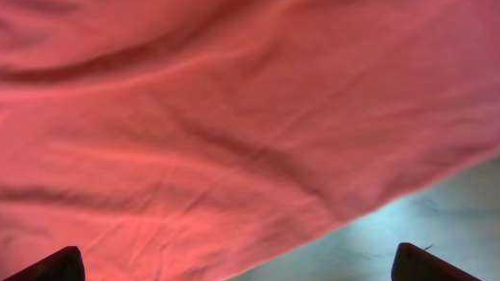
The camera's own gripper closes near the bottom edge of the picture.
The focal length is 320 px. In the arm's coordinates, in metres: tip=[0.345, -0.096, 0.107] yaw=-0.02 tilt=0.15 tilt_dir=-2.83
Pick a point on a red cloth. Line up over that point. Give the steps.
Red cloth: at (176, 123)
Spot straight below the gripper: (263, 125)
Error right in the image ≈ -0.057 m
Error up in the image ≈ -0.002 m
Image right, in the arm's axes = (cos(yaw), sin(yaw)) = (cos(-0.02), sin(-0.02)) = (1.000, -0.020)
Image up, in the arm's axes = (-sin(yaw), cos(yaw)) = (0.020, 1.000)
Move = error right * image right + error up * image up = -0.057 * (1.000, -0.020) + (-0.002) * (0.020, 1.000) = (-0.057, -0.001) m
Goal = tip + move = (0.345, -0.096) + (-0.057, -0.001) = (0.288, -0.097) m
Length of the move = sqrt((-0.057)^2 + (-0.001)^2) = 0.057 m
Lined up before the move (within 0.02 m)? 0.057 >= 0.02, so no
